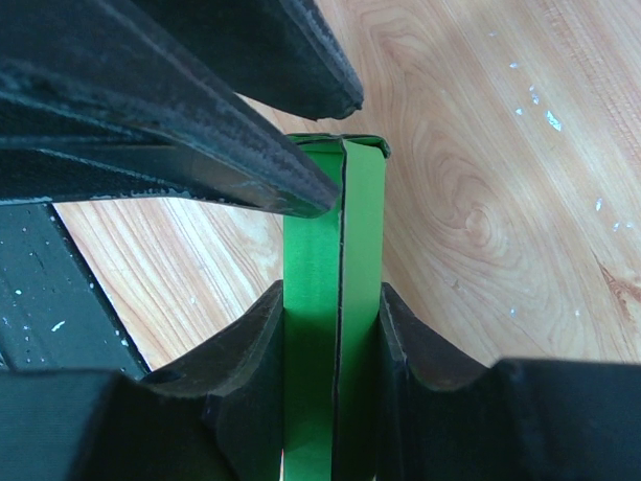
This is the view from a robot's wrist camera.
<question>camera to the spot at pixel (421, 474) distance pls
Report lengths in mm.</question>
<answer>approximately 62mm</answer>
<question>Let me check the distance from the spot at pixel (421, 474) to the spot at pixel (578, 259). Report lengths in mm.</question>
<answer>approximately 149mm</answer>
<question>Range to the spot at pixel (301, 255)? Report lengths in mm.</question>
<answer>approximately 105mm</answer>
